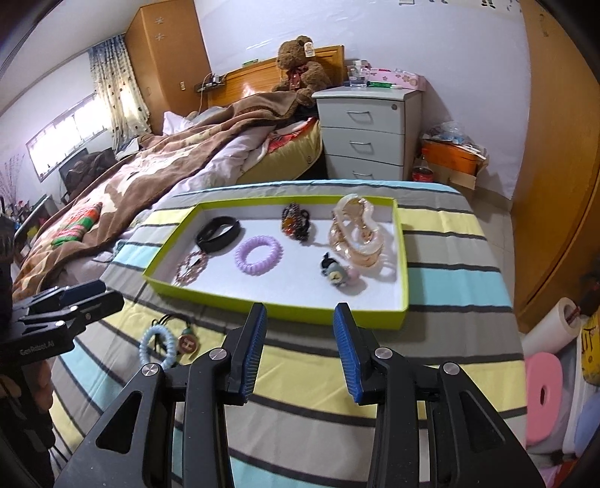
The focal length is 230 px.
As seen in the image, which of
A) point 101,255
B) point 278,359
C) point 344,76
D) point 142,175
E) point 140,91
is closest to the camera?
point 278,359

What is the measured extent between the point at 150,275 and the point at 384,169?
950mm

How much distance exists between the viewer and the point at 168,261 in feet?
0.889

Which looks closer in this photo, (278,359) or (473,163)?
(278,359)

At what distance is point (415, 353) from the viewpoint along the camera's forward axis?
0.511 ft

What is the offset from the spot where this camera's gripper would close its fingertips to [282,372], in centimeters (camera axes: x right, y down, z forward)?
(-1.4, 6.0, 3.8)

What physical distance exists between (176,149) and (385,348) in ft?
4.770

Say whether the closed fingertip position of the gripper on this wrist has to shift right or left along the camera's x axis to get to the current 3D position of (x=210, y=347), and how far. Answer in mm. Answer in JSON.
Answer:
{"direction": "left", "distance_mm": 83}

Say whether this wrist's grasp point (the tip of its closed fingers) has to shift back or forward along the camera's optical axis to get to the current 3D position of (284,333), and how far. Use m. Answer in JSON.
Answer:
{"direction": "forward", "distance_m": 0.063}

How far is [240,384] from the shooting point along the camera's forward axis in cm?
6.4

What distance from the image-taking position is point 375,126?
79.5 cm

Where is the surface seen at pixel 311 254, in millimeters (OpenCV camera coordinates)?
(15, 2, 253)

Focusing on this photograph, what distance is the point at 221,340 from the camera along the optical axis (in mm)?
196

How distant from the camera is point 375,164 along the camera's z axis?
920mm

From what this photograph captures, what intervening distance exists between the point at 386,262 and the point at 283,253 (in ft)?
0.374

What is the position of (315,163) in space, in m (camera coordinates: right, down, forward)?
(0.089, -0.449, 1.106)

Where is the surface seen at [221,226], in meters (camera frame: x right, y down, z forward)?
(-0.111, -0.037, 0.322)

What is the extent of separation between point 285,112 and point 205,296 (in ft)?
3.464

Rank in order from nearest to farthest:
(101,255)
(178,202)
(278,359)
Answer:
(278,359), (178,202), (101,255)

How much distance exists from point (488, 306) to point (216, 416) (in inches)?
9.27

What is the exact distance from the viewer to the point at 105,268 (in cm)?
46.0

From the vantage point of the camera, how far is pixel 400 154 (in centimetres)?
81.5

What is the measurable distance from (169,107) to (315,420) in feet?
7.750

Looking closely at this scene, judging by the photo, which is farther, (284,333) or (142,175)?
(142,175)

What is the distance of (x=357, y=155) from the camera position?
0.940m

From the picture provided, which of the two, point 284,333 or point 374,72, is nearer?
point 284,333

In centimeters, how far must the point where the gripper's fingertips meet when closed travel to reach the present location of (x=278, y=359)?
7.2
